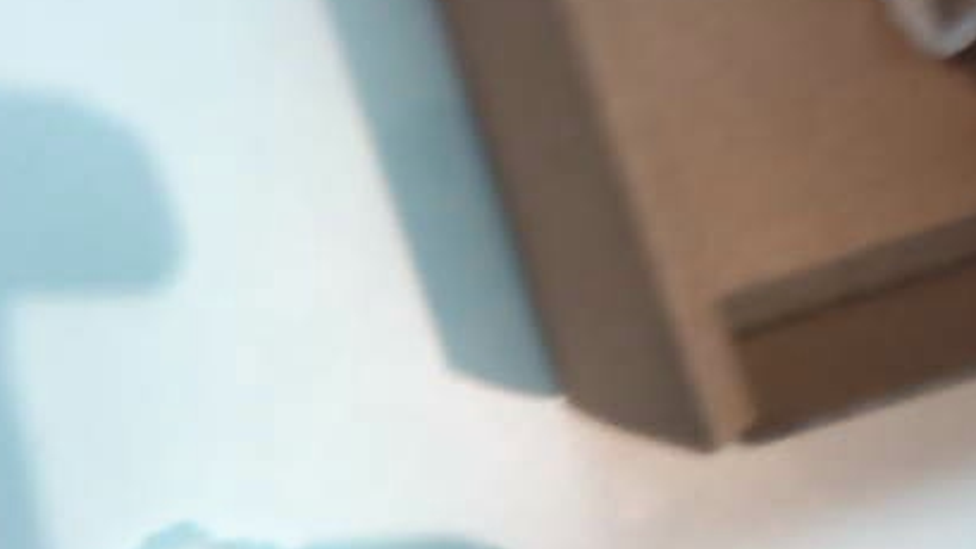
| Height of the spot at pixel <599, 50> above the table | 6.2cm |
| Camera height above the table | 15.8cm |
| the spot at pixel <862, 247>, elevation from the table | 0.0cm |
